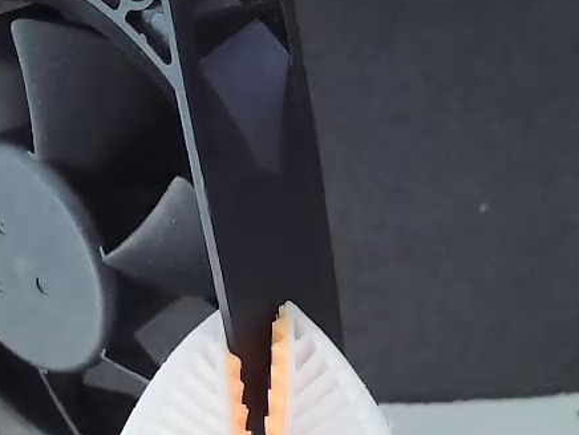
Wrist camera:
Operator: Of the spot at (357,128) and the spot at (235,311), which sits deeper in the scene? Tell me briefly.
Robot: That's the spot at (357,128).
Operator: Of the spot at (286,319) and the spot at (425,366), which sits deeper in the scene? Tell me briefly.
Robot: That's the spot at (425,366).
Operator: Where along the depth axis is the spot at (550,234), counting from the camera in centimetres? Tell me briefly.
Robot: 27.0 centimetres or so.
Operator: does the spot at (371,241) sit further than 70 centimetres away from the lens
Robot: No.
Operator: How far apart, point to point, are the spot at (371,241) and the spot at (425,366) in centimetres? Tell me briefly.
Robot: Approximately 6.1 centimetres.
Operator: In three-dimensional space, how far apart are the spot at (235,311) and the spot at (550,234) in centimetres? Tell me briefly.
Robot: It comes to 18.1 centimetres.
Operator: How long would a straight line from the spot at (286,319) to the spot at (357,128) be in centimetres? Tell me briefly.
Robot: About 15.9 centimetres apart.
Operator: Camera distance of the spot at (558,349) in centimetres? Tell me briefly.
Robot: That's 28.1 centimetres.
